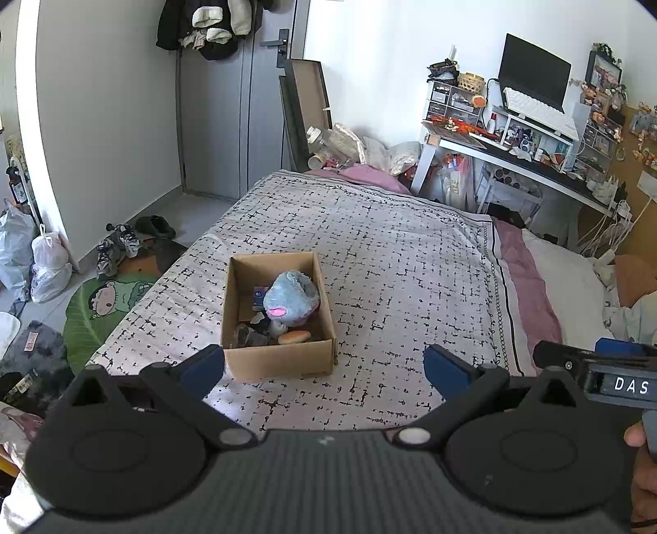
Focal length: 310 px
Can you confirm whether the blue plush toy is narrower than 20 centimeters?
Yes
Relative to the blue plush toy at (292, 297), where is the cardboard box at (251, 364) along the camera's left/right, up/down and forward/back axes?
Left: 5.1 centimeters, then down: 8.5 centimeters, then back: 5.5 centimeters
